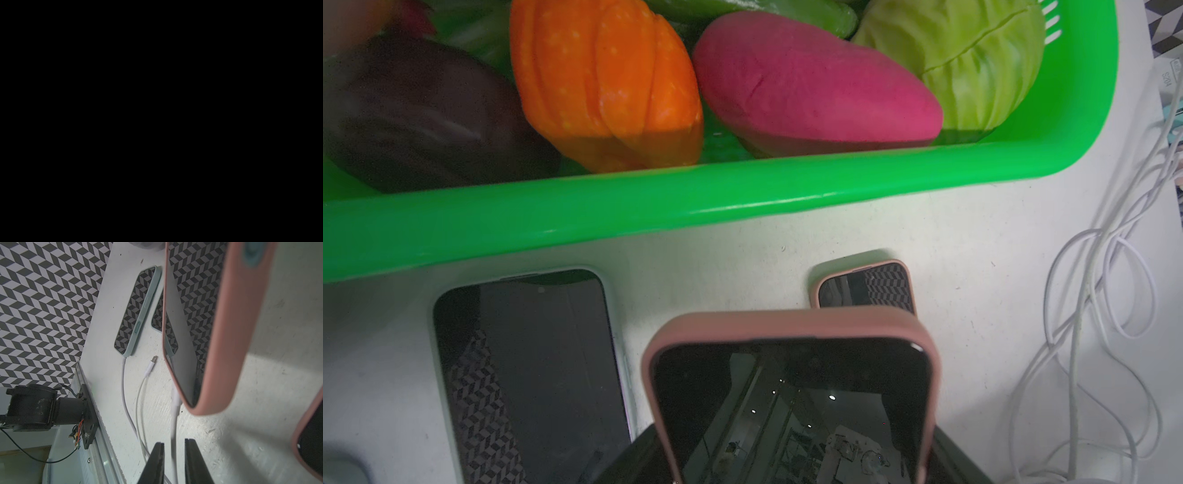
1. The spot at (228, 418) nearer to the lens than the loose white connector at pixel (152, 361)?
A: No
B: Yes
B
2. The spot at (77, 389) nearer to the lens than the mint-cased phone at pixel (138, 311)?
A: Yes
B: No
B
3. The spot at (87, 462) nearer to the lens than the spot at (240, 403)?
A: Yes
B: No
B
